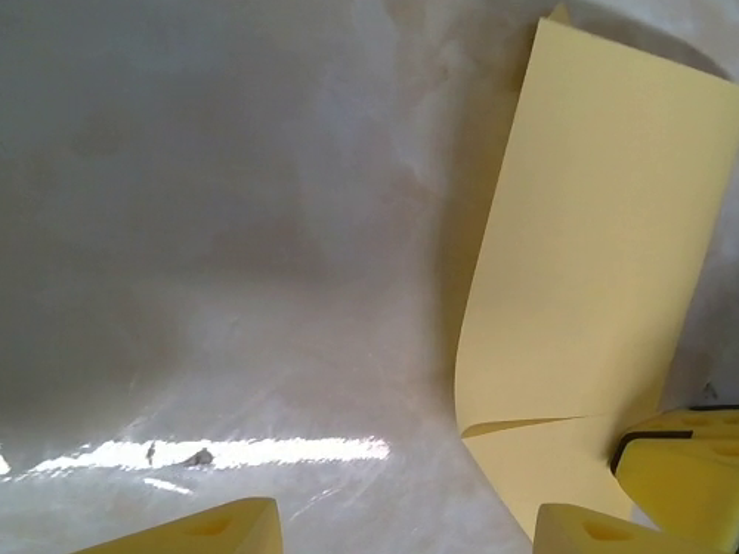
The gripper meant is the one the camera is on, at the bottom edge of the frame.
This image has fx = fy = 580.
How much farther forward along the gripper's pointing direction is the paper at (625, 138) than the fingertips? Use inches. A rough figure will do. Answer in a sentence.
The gripper's remaining advance to be level with the paper at (625, 138) is 4 inches.
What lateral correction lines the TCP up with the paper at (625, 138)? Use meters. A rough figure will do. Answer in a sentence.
With respect to the gripper tips, the lateral displacement of the paper at (625, 138) is 0.06 meters right.
